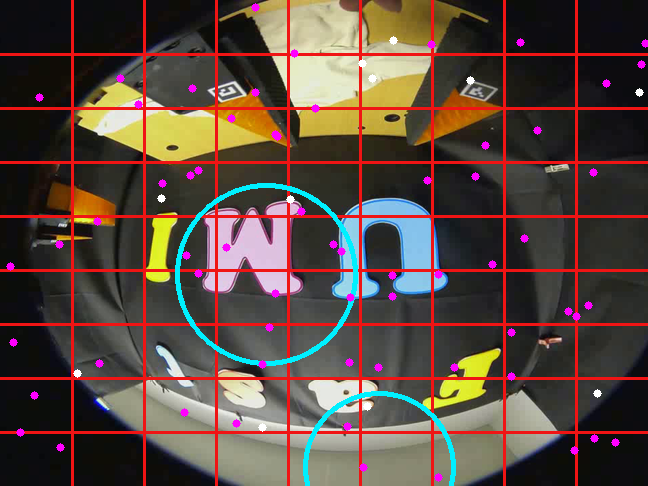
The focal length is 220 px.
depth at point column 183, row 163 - 29.3 in
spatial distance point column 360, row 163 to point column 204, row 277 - 27.0 in
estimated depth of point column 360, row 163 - 25.9 in
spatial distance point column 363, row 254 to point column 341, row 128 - 20.0 in
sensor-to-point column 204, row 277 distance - 26.1 in
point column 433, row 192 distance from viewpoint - 23.6 in
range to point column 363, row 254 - 23.5 in
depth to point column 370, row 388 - 22.6 in
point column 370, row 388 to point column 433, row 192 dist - 30.9 in
